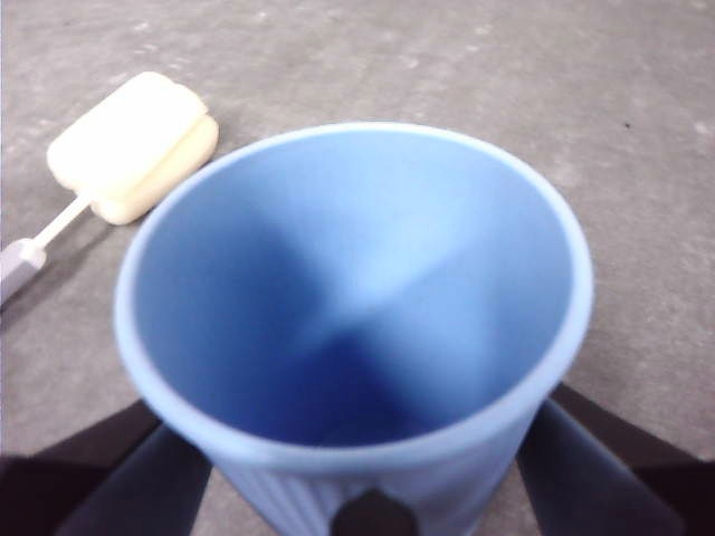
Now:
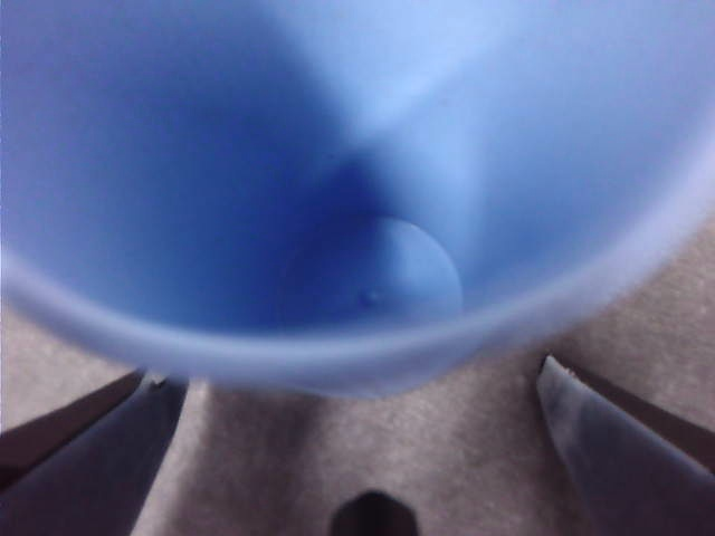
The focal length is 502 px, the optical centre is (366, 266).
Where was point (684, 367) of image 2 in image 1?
out of view
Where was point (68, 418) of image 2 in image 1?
on the gripper
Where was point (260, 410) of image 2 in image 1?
out of view
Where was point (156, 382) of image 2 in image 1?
on the gripper
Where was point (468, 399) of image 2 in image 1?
out of view
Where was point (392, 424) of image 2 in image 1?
out of view
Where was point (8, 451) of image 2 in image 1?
on the gripper
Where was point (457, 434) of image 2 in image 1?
out of view
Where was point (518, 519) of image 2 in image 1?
out of view
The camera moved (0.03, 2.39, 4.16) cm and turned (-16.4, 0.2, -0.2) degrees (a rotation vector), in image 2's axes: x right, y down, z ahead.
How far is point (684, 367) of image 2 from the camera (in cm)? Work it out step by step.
Same point in image 1: out of view, so can't triangulate
Depth by eye ≈ 13.0 cm
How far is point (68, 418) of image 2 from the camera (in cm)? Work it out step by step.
Same point in image 1: it moves with the camera, so can't triangulate
Depth by eye ≈ 9.1 cm
